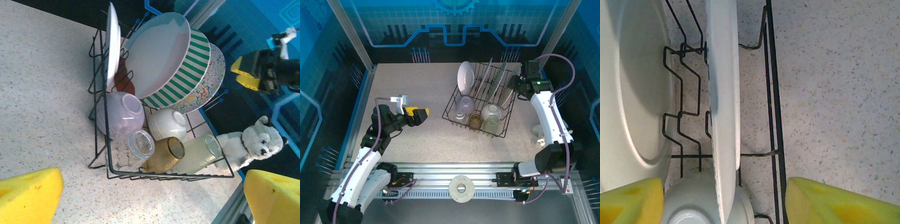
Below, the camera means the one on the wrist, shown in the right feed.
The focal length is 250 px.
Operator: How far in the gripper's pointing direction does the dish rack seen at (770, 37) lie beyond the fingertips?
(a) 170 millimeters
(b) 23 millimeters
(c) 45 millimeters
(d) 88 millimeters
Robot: a
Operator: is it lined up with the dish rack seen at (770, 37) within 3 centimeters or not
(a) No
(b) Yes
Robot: a
